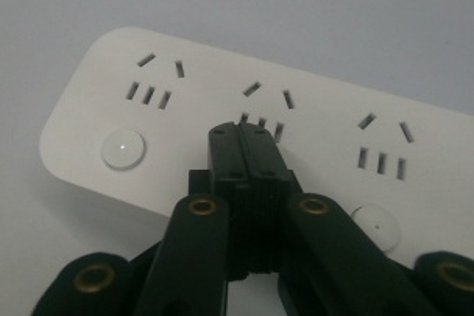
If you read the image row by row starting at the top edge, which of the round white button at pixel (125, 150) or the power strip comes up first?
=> the power strip
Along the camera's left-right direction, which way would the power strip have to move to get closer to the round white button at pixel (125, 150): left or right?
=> left
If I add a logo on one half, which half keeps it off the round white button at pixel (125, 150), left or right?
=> right
